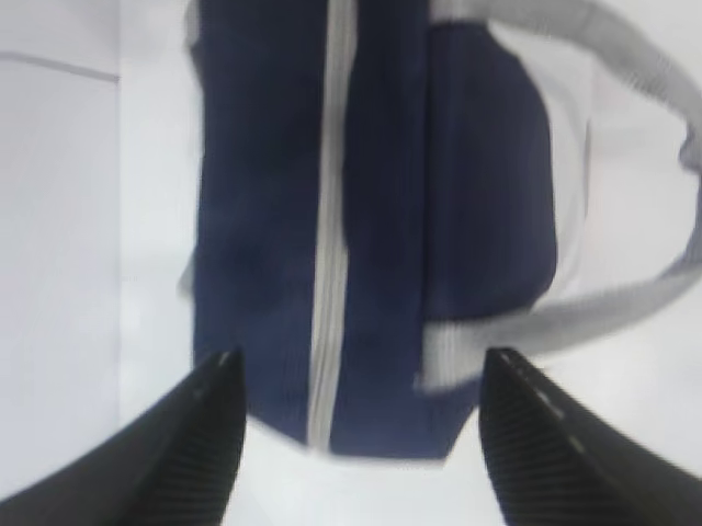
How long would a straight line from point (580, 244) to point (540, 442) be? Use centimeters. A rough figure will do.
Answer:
Around 27 cm
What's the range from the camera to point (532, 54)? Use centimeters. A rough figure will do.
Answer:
Around 34 cm
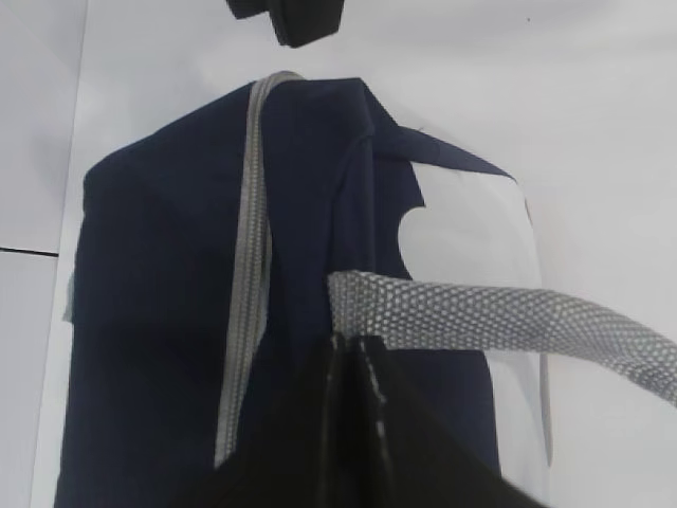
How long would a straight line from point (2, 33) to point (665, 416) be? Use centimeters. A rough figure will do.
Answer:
Around 53 cm
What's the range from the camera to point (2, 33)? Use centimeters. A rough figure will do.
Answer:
Around 42 cm
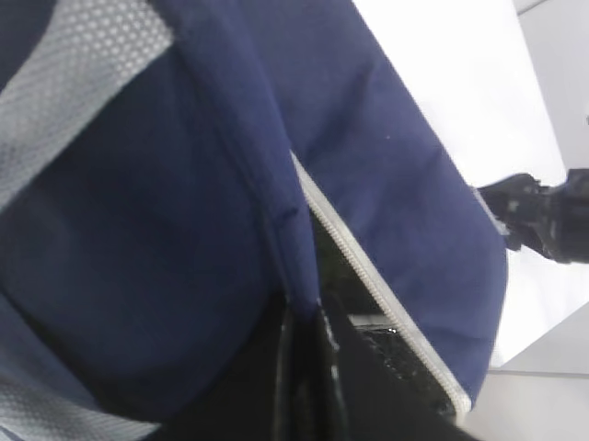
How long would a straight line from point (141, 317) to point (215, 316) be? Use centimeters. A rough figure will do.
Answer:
Around 2 cm
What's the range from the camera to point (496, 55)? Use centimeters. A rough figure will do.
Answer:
Around 65 cm
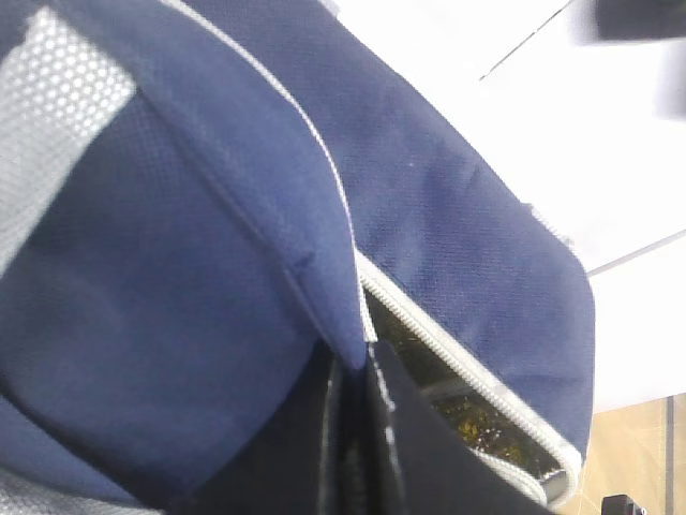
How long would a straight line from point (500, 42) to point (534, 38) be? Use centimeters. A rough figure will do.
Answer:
Around 5 cm
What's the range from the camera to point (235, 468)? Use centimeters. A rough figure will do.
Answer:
Around 8 cm
